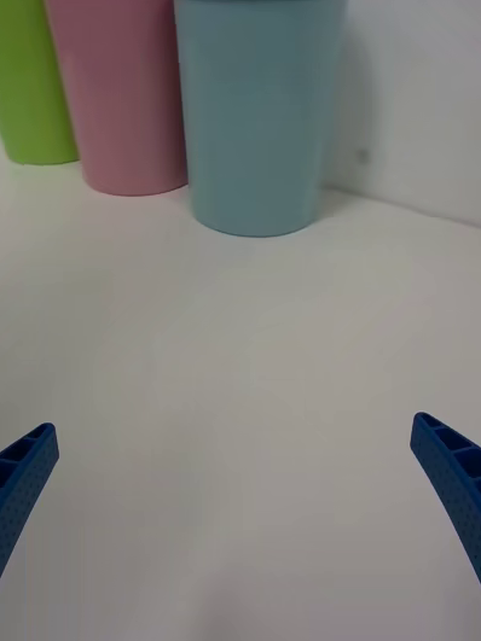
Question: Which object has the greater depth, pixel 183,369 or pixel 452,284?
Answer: pixel 452,284

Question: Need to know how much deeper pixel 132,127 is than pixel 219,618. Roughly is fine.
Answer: 27 centimeters

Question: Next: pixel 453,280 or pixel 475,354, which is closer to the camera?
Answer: pixel 475,354

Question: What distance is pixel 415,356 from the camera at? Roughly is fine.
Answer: 36 centimeters

